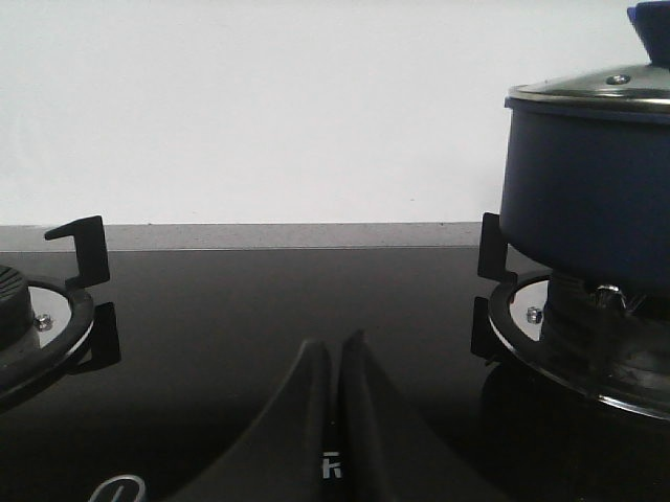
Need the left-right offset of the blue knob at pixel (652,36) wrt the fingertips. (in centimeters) Best guess: 16.9 cm right.
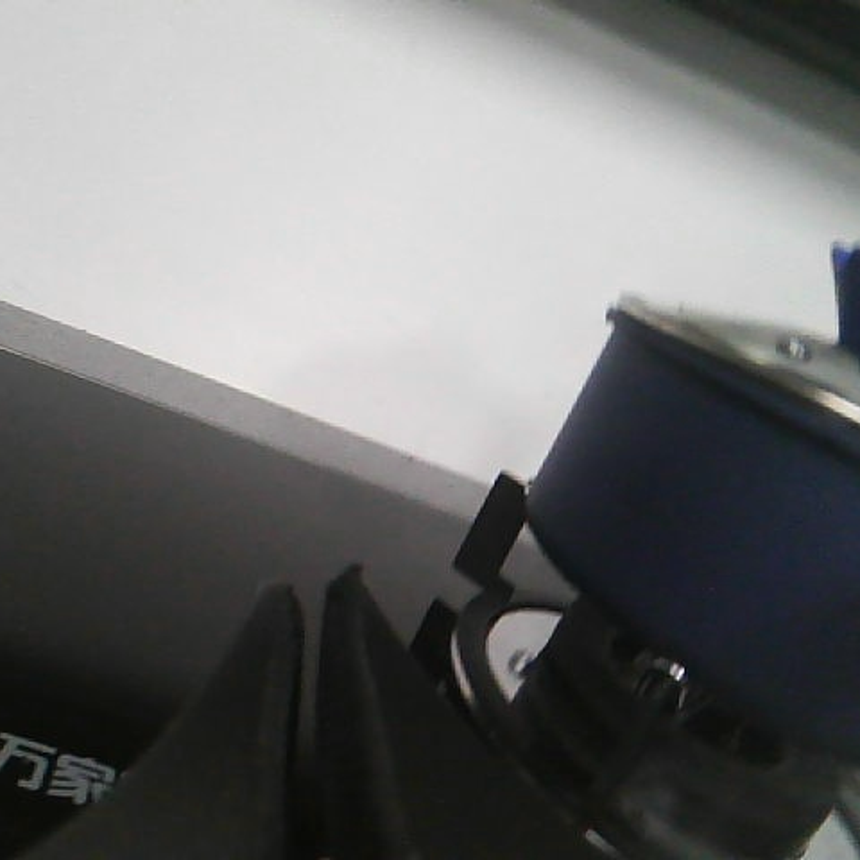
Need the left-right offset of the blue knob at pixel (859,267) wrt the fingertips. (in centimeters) Best guess: 18.3 cm right.
